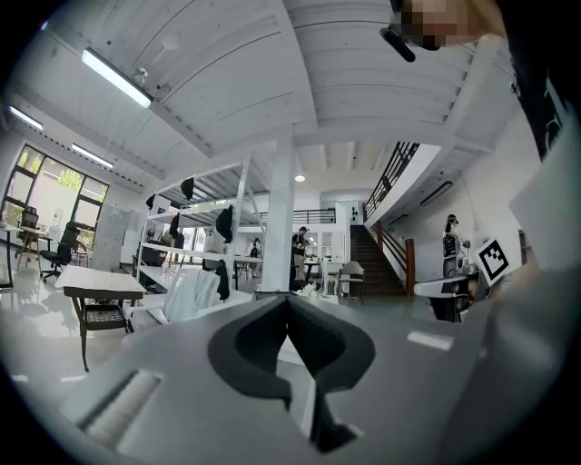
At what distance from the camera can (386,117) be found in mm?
1323

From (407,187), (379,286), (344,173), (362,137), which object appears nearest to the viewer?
(362,137)

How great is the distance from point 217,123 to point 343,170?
6.26 m

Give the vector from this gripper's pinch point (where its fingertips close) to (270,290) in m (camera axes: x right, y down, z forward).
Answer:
(-0.166, 0.524, 1.135)

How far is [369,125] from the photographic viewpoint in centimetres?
139.8

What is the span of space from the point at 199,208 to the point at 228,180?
1.647ft

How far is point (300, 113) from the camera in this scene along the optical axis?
1557mm

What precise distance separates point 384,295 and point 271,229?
3.22 m

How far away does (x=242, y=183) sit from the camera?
3.517 ft

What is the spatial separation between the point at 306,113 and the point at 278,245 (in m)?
1.81

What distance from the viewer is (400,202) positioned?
3.24 m

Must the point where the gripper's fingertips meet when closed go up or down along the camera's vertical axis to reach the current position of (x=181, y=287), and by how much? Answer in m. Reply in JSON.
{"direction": "down", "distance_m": 0.369}

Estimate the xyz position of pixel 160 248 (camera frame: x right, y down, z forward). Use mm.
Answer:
(-1485, 215, 1265)

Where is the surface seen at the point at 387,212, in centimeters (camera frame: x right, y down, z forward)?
(330.8, -56.7, 389.4)

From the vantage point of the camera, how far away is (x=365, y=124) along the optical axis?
1414 mm

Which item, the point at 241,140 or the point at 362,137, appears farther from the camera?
the point at 241,140

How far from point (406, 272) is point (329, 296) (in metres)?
2.97

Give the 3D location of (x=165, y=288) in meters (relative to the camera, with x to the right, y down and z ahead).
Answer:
(-1.355, 0.655, 1.169)

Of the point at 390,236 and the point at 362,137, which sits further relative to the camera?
the point at 390,236

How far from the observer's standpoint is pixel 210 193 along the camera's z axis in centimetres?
179.4

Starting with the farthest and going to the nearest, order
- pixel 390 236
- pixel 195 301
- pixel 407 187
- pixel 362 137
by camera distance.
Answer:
pixel 390 236 → pixel 407 187 → pixel 362 137 → pixel 195 301

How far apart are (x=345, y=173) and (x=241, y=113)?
603.1cm

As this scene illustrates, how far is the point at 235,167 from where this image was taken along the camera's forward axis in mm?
1214

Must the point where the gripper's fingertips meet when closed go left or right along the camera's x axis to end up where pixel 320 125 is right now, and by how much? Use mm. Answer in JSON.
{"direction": "right", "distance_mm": 454}

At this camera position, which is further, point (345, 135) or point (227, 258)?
point (345, 135)

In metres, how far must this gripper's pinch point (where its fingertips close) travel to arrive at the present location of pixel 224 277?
0.92

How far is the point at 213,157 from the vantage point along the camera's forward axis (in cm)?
214.6
